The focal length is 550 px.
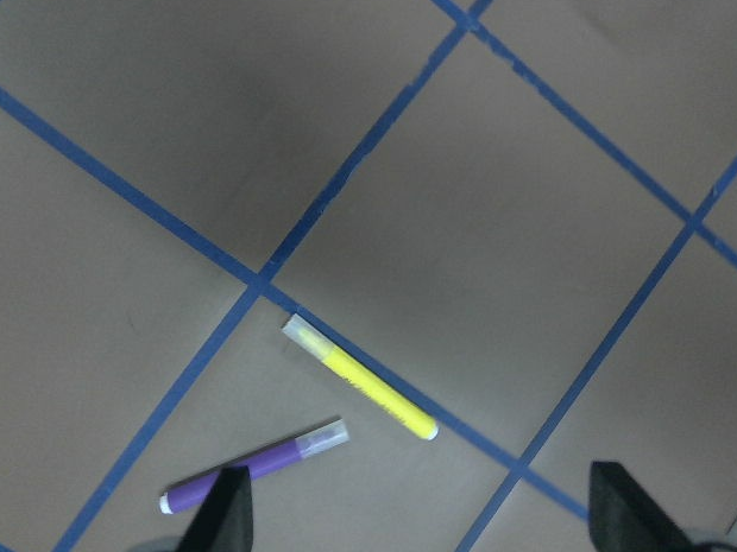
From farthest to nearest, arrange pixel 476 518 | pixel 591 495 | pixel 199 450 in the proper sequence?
pixel 476 518
pixel 199 450
pixel 591 495

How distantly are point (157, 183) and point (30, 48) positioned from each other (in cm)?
10.1

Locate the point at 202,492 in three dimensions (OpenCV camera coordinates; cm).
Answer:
(-10.4, 13.6, 34.6)

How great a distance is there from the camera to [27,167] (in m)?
0.319

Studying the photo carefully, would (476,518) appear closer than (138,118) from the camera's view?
No

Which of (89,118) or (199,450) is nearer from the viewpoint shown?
(89,118)

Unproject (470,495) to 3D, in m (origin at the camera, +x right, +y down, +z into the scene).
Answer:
(0.070, 0.151, 0.377)

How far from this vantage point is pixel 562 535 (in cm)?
39.0

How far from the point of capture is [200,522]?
117 millimetres

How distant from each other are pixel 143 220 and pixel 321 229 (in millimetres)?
106

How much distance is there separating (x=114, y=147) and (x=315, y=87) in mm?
124

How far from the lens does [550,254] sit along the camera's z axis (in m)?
0.369

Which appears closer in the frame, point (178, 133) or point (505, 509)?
point (178, 133)

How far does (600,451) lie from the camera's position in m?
0.388

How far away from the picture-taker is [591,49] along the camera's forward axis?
0.360 meters

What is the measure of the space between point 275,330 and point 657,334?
26.6cm

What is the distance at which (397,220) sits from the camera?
1.156ft

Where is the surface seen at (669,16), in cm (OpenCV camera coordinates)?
(20.3, -17.6, 36.6)

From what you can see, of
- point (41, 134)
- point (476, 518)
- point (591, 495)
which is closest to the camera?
point (591, 495)

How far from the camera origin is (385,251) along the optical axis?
1.158 ft

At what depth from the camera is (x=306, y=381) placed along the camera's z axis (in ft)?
1.159

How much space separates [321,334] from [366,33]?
18.9cm

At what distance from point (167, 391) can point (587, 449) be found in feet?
0.943
